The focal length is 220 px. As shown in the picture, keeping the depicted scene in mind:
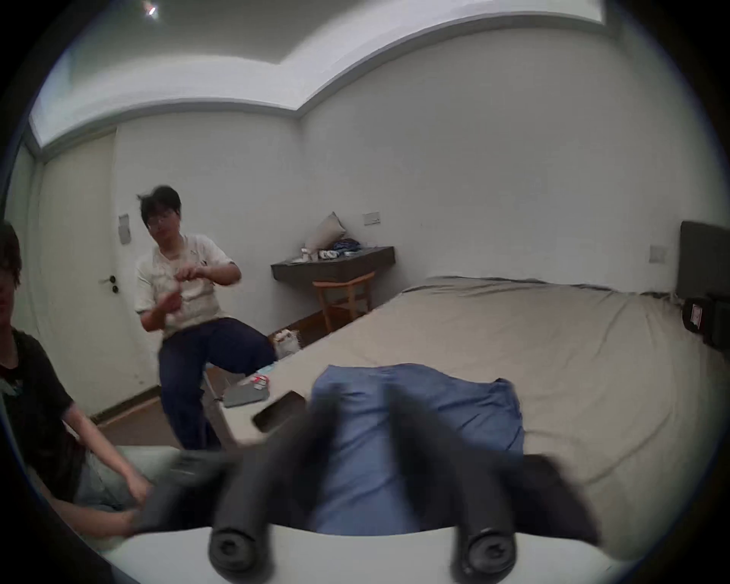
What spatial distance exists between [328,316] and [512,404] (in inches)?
57.21

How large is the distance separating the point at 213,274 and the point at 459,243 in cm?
144.4

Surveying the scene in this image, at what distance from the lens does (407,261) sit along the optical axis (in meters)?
1.677

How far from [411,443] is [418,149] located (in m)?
1.691

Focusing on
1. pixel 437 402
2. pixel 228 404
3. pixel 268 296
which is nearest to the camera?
pixel 437 402

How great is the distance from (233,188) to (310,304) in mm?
1400

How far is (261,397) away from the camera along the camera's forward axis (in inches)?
21.07

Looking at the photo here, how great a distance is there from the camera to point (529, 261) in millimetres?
1104

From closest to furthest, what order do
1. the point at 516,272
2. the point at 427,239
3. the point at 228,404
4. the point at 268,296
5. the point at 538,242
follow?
the point at 228,404, the point at 538,242, the point at 516,272, the point at 427,239, the point at 268,296

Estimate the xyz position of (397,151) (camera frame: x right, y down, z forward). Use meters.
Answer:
(0.245, -1.075, 1.413)

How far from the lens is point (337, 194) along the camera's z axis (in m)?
1.900

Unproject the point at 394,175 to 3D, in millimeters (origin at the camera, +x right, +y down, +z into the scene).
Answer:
(227, -904, 1500)

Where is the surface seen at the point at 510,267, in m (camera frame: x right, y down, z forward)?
(0.940, -0.166, 1.199)

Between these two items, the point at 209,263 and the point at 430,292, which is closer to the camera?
the point at 209,263

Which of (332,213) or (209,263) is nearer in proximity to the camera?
(209,263)

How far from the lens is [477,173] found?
3.719 feet

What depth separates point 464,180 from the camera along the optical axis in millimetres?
1207

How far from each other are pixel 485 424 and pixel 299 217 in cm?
220.1

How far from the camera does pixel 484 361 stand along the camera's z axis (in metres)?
0.561

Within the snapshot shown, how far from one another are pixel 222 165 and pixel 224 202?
0.360 m

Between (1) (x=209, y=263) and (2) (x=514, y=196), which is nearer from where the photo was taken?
(1) (x=209, y=263)

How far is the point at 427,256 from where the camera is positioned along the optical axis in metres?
1.563

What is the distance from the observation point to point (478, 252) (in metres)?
1.313
